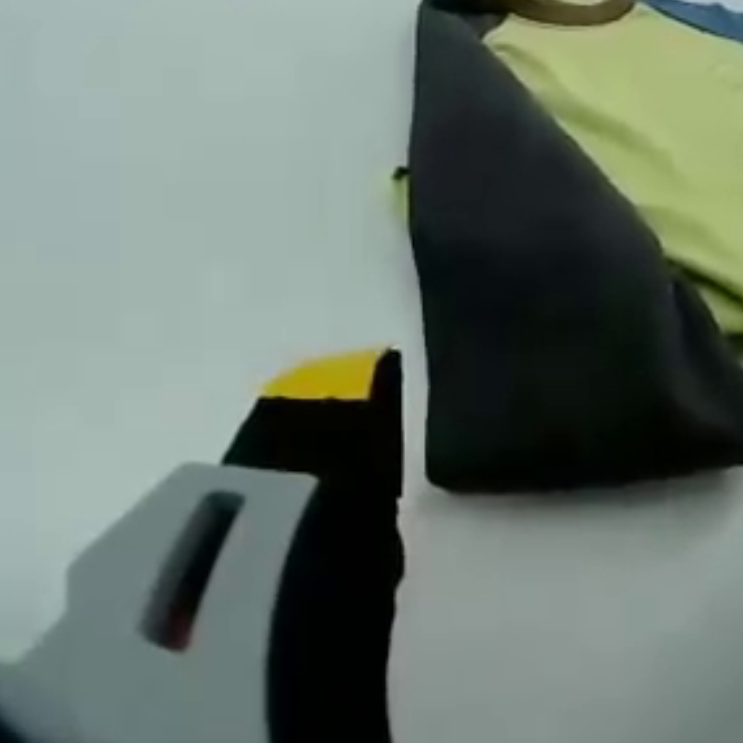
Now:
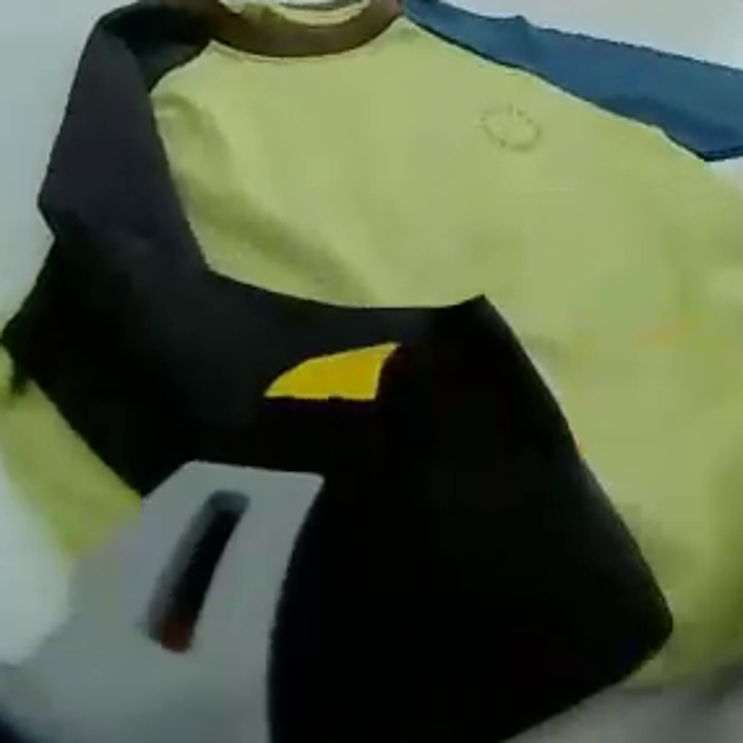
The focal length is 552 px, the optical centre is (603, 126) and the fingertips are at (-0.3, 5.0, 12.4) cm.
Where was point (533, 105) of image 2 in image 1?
[742, 61]
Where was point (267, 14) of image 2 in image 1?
out of view
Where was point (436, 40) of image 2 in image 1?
[665, 17]
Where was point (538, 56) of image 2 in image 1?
[737, 29]
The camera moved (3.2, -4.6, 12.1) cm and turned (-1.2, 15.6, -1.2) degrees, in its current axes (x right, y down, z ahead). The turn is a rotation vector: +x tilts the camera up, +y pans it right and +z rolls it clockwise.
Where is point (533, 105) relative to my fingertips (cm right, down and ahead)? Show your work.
Match in image 1: (742, 61)
Lens distortion: too large to triangulate
Depth ≈ 30.3 cm
Right of the camera = (x - centre x) * depth / focal length = (533 - 603) * 30.3 / 552 = -3.8 cm
Down from the camera = (y - centre y) * depth / focal length = (105 - 126) * 30.3 / 552 = -1.2 cm
From the fingertips = (right, down, depth) - fingertips = (-3.8, -1.2, 30.3) - (-0.3, 5.0, 12.4) = (-3.5, -6.2, 17.9) cm
Between the fingers? no
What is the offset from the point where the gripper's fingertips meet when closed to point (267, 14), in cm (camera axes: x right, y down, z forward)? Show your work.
Match in image 1: out of view, so can't triangulate
Depth ≈ 24.7 cm
Right of the camera ≈ -17.7 cm
Down from the camera ≈ -5.9 cm
From the fingertips = (right, down, depth) - fingertips = (-17.7, -5.9, 24.7) - (-0.3, 5.0, 12.4) = (-17.4, -10.9, 12.3) cm
Between the fingers? no
